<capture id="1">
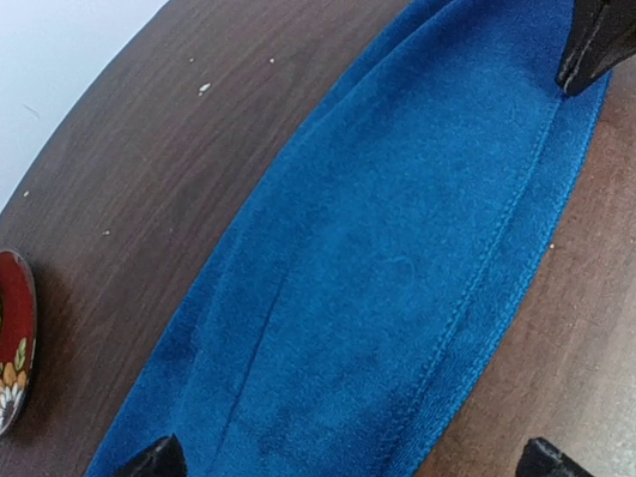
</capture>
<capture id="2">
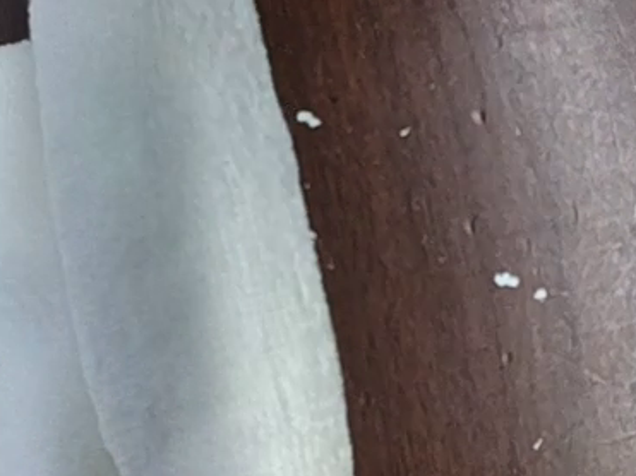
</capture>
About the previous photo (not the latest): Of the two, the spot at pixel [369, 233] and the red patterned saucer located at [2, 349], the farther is the red patterned saucer located at [2, 349].
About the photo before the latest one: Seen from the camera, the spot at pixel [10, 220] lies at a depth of 31.9 cm.
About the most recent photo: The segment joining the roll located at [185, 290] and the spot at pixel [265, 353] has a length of 1.4 cm.
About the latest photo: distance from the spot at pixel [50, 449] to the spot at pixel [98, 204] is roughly 5.3 cm
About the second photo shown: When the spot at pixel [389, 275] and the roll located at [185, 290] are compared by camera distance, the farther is the spot at pixel [389, 275].
